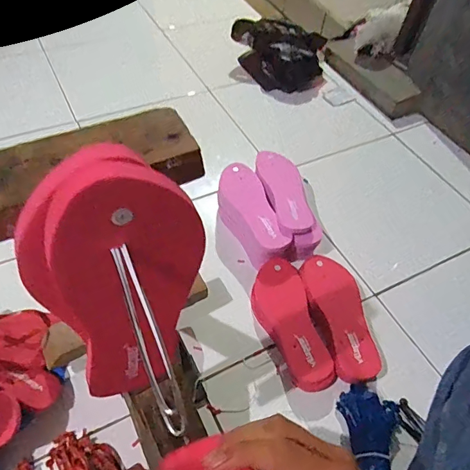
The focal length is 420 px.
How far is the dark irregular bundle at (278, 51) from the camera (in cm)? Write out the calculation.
Opposite edges: (232, 39), (327, 39)
Actual size ≈ 29.8 cm
Size in the image = 327 - 232 = 95 px
Depth = focal length · actual size / size in the image = 420 · 29.8 / 95 = 131.7 cm
